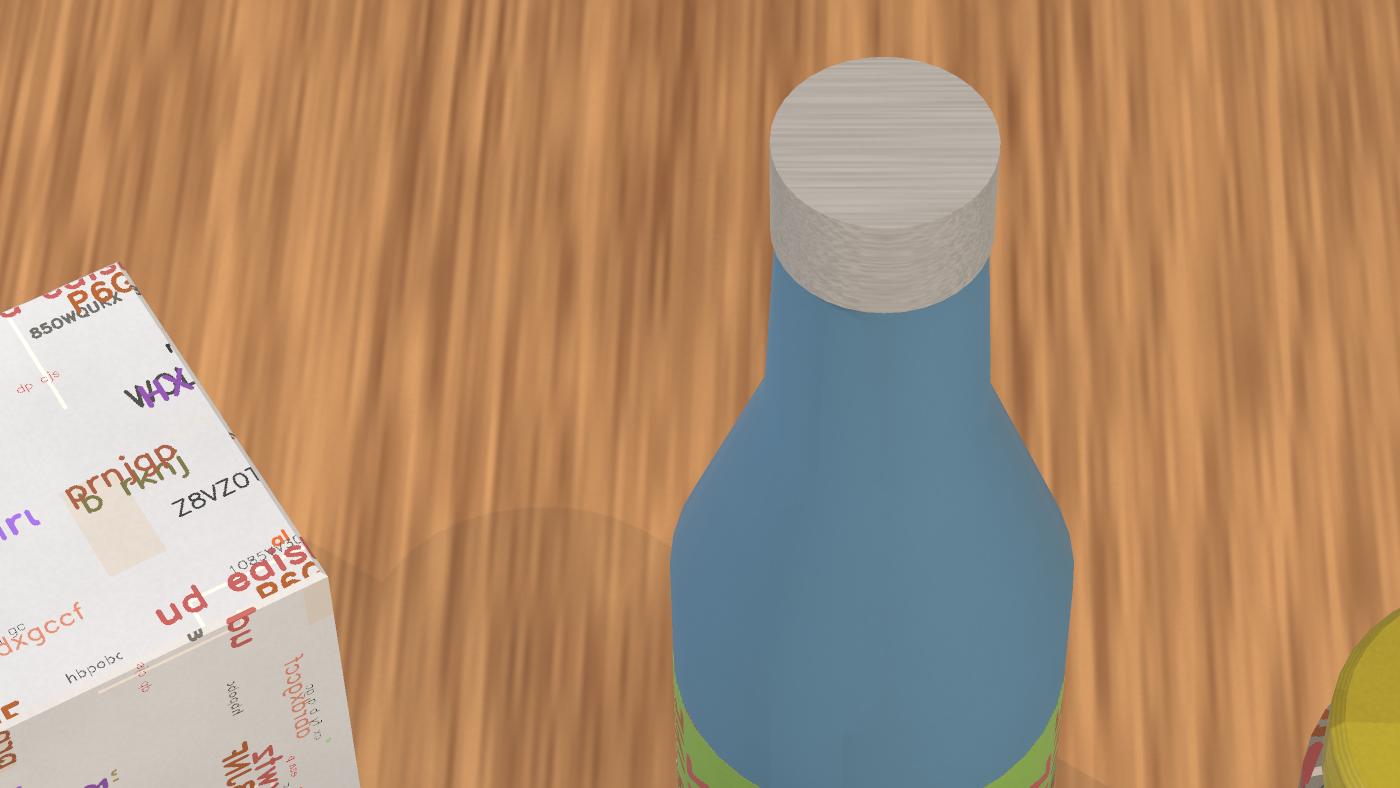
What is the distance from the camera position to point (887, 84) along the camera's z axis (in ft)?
1.699

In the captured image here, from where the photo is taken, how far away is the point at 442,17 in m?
0.846

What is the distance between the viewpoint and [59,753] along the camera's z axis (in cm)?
55.6

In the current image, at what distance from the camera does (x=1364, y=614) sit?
0.745 meters

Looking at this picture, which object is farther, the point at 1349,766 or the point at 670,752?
the point at 670,752

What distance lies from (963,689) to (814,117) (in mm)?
96

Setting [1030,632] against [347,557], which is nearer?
[1030,632]

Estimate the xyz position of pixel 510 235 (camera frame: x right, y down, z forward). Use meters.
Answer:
(-0.039, -0.033, 0.808)

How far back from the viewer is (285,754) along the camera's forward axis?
58.6 cm

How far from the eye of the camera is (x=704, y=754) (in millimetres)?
596

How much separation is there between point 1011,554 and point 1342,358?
24.0 cm

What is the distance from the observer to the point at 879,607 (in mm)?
554

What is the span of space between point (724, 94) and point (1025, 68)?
0.211 ft

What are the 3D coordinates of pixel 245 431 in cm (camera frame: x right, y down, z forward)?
(-9.0, 0.7, 77.7)

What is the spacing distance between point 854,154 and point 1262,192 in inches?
12.46

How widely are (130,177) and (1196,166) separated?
0.727 ft

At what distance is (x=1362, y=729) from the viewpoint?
0.577 m

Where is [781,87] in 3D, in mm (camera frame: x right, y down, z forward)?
(17, -65, 832)

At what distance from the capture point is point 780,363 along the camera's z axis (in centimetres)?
53.7

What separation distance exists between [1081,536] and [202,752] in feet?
0.773
